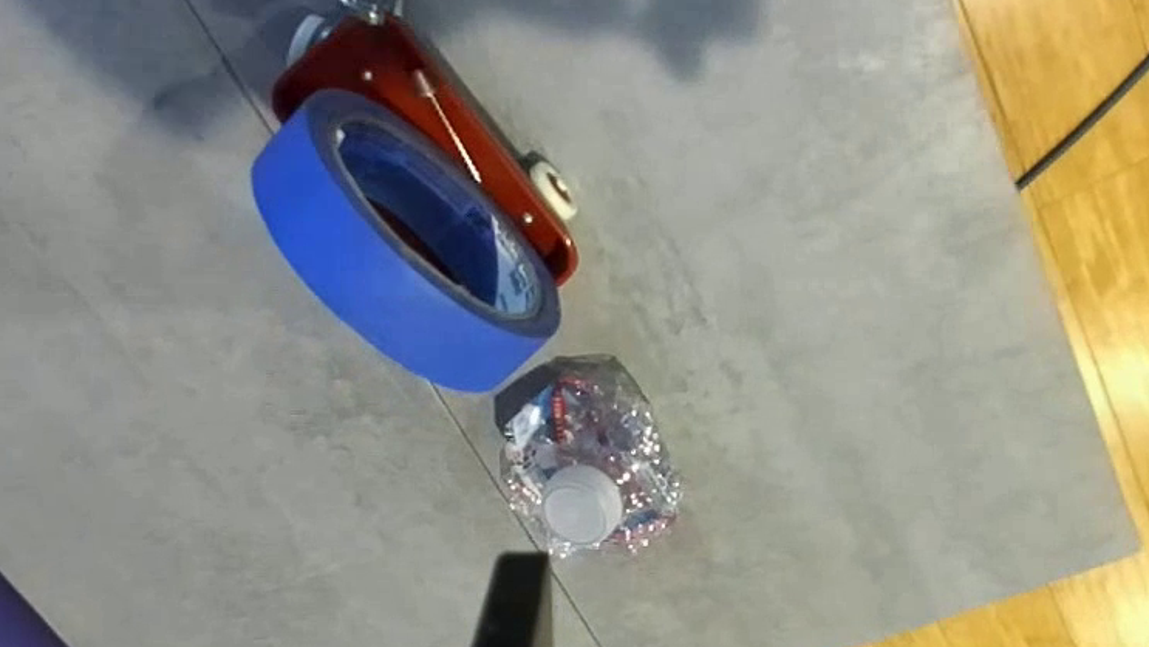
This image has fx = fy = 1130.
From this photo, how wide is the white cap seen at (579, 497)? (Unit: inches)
roughly 1.1 in
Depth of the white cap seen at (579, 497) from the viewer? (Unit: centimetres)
roughly 39.2 cm
